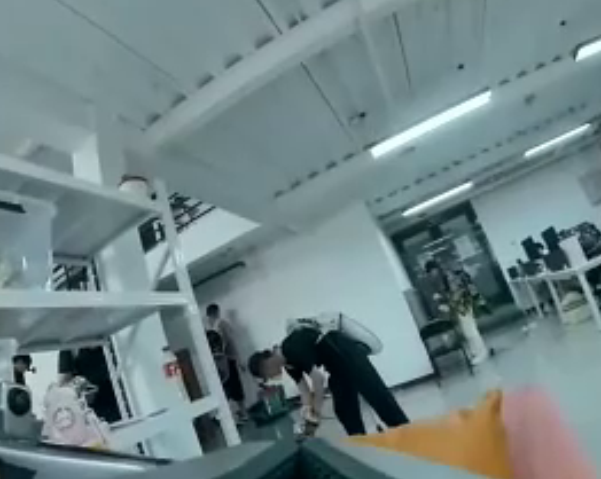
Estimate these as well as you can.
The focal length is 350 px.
Which is closer to the camera if you compare point column 65, row 301 and point column 526, row 470?
=> point column 526, row 470
Which is closer to the camera if you compare point column 251, row 193 and the cushion at column 453, row 441?
=> the cushion at column 453, row 441
Which is closer to the camera if you compare point column 232, row 40 and point column 294, row 72?
=> point column 232, row 40
Depth reading at point column 397, row 65 (meters)?
=> roughly 2.74 m
From the camera, how far is point column 464, row 393 (meters)?
=> roughly 3.15 m
Could you work out the distance between point column 526, row 470 and the cushion at column 453, row 441 (meters)?
=> roughly 0.13 m
